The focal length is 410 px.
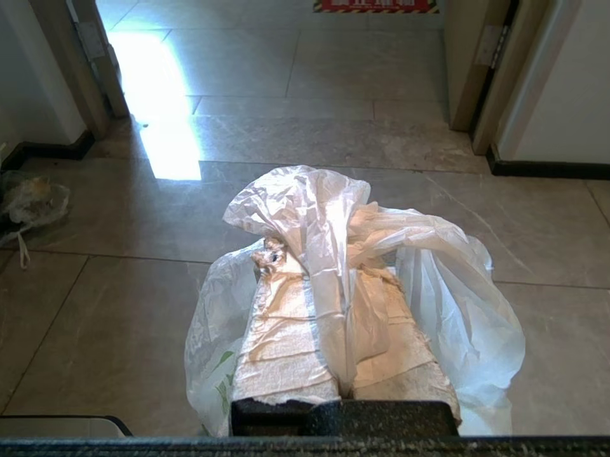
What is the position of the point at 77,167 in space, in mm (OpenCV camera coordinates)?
(-694, -185, 1214)

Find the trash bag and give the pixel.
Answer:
[434,273]

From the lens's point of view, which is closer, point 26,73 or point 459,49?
point 26,73

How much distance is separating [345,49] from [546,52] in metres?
0.97

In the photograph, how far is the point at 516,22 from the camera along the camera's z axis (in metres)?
1.00

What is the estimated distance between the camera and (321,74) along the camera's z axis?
1.61 metres

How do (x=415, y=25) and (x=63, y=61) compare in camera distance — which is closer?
(x=63, y=61)

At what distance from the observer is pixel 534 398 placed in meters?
0.75

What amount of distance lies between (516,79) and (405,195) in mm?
397

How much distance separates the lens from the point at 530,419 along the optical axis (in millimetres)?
724

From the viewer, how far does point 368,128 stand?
133.9cm

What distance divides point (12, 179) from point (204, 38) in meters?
1.20

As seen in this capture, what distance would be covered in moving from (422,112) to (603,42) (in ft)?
1.76

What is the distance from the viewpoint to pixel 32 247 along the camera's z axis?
992 millimetres

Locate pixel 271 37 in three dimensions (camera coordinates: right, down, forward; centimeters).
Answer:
(-15.9, -87.4, 187.0)

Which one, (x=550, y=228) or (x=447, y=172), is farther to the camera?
(x=447, y=172)

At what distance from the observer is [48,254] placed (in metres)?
0.98

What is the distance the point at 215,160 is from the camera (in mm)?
1229
